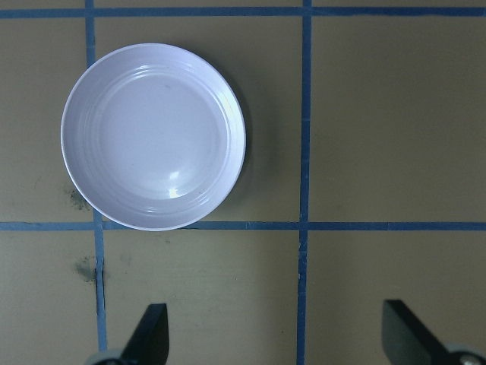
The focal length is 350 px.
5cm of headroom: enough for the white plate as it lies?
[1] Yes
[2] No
1
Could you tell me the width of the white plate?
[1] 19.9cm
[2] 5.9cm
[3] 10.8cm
1
